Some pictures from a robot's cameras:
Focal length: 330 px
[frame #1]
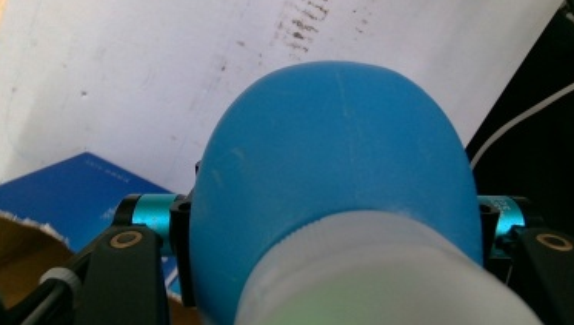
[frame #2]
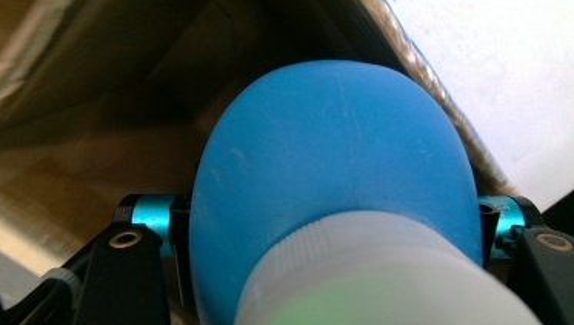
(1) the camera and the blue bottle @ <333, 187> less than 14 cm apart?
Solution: Yes.
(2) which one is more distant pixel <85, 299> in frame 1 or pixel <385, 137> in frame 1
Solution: pixel <385, 137> in frame 1
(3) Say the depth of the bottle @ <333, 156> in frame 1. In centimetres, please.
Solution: 8.3
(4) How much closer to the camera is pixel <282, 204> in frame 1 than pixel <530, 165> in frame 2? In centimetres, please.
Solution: 18.9
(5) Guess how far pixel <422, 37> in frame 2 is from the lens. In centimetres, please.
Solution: 23.6
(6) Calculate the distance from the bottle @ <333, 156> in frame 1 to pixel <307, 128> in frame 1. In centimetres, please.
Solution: 1.0
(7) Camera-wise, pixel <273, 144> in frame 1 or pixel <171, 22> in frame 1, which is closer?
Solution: pixel <273, 144> in frame 1
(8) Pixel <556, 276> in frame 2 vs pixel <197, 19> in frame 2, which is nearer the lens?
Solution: pixel <556, 276> in frame 2
